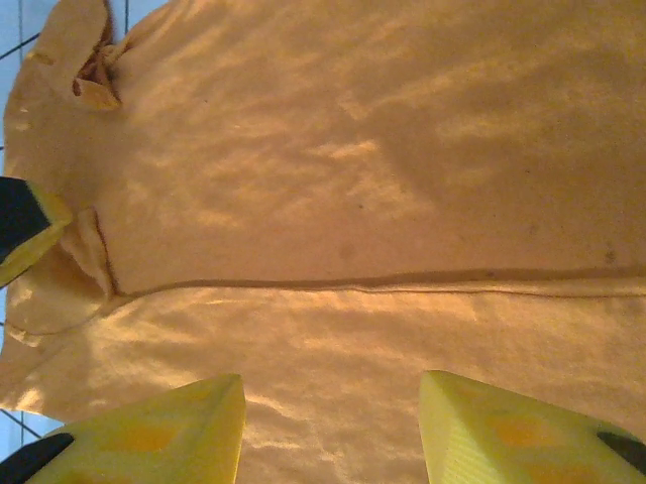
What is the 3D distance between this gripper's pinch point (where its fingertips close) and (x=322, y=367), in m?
0.11

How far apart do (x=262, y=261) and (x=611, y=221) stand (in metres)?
0.16

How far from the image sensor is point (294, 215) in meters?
0.21

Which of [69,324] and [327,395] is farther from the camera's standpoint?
[69,324]

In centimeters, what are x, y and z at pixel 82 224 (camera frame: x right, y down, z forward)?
(-19.5, -1.8, 32.1)

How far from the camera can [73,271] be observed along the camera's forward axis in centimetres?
33.0

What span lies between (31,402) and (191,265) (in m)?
0.27

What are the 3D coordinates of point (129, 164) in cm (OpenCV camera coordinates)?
(-14.2, -6.0, 29.2)

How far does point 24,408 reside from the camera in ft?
1.26

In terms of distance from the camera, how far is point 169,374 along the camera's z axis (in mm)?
267

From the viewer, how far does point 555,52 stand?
0.14m

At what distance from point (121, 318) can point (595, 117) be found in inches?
11.98

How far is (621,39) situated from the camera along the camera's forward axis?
131 mm

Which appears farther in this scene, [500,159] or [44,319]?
[44,319]

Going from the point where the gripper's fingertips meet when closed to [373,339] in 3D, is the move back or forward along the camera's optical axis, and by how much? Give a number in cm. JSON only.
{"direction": "forward", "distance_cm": 8.9}

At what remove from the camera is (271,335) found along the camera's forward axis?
216 mm

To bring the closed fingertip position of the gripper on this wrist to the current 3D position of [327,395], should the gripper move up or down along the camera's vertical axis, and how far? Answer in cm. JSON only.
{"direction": "down", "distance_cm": 3.9}

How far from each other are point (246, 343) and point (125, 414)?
0.16m

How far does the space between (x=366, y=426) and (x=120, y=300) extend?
0.21 meters

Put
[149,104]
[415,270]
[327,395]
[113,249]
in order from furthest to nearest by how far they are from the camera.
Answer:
[113,249] → [149,104] → [327,395] → [415,270]

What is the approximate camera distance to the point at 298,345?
0.675 ft

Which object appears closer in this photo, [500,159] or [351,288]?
[500,159]

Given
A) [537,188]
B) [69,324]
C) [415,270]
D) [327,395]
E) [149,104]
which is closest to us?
[537,188]

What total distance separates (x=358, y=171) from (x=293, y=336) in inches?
3.56

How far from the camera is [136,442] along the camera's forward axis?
0.07 metres

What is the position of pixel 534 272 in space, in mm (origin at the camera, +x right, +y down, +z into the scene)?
(78, 10, 146)

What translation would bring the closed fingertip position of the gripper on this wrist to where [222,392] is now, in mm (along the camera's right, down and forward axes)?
(-22, -5, -14)
